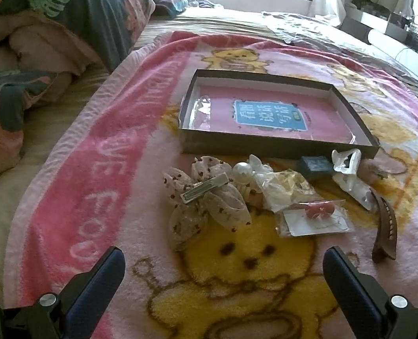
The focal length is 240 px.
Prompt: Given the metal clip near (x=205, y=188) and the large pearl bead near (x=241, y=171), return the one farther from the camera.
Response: large pearl bead

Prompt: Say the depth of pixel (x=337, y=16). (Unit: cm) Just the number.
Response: 206.8

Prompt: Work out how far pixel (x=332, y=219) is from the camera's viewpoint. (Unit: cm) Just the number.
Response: 23.3

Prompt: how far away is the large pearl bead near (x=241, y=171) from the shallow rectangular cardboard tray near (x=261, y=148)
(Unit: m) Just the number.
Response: 0.069

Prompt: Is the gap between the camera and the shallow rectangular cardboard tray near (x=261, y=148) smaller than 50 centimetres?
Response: Yep.

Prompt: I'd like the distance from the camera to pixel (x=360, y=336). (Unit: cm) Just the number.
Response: 6.0

